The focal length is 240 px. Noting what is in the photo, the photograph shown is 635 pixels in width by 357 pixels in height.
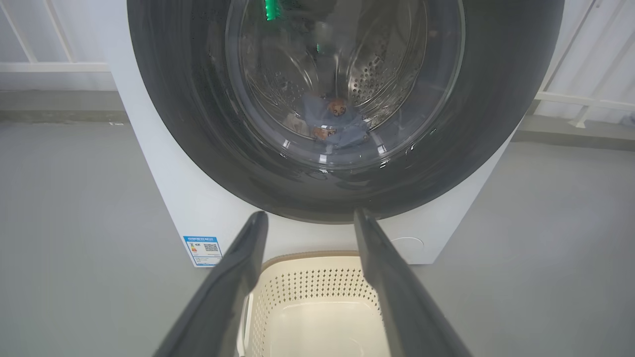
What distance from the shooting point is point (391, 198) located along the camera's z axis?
1.184 ft

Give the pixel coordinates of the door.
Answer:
(198, 123)
